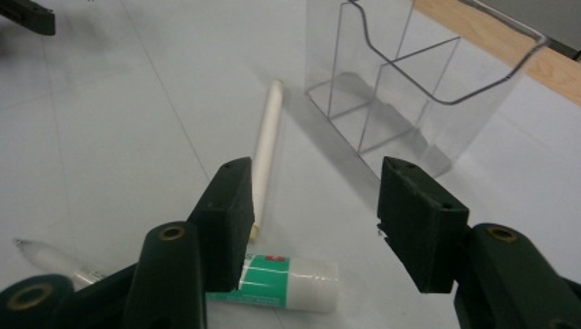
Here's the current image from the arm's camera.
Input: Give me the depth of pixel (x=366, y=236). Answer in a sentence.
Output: Pixel (x=366, y=236) is at a depth of 18.5 centimeters.
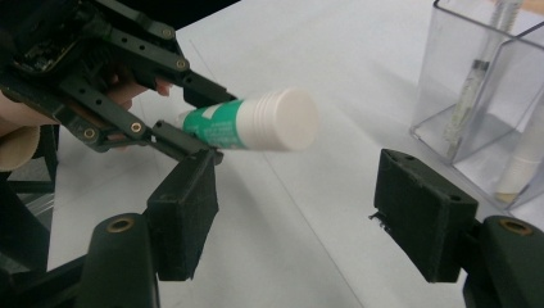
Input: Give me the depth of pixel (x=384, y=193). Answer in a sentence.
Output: Pixel (x=384, y=193) is at a depth of 9.6 centimeters.
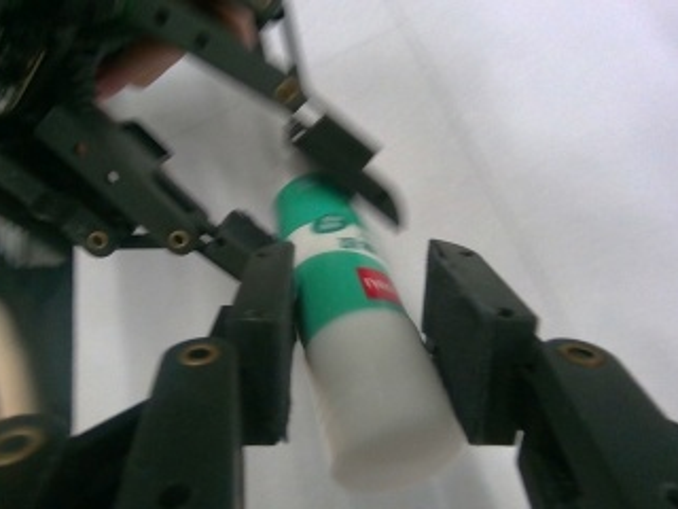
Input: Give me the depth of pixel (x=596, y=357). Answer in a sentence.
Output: Pixel (x=596, y=357) is at a depth of 6.8 centimeters.
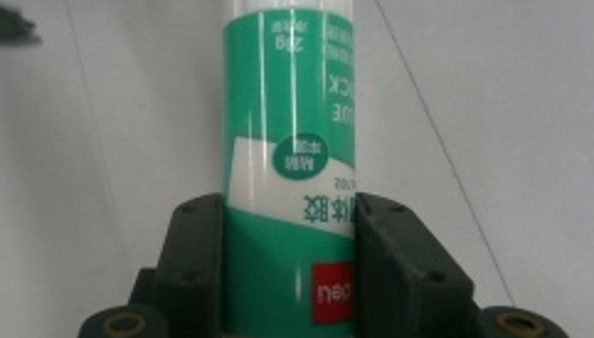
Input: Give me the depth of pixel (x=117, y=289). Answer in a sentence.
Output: Pixel (x=117, y=289) is at a depth of 14.4 centimeters.
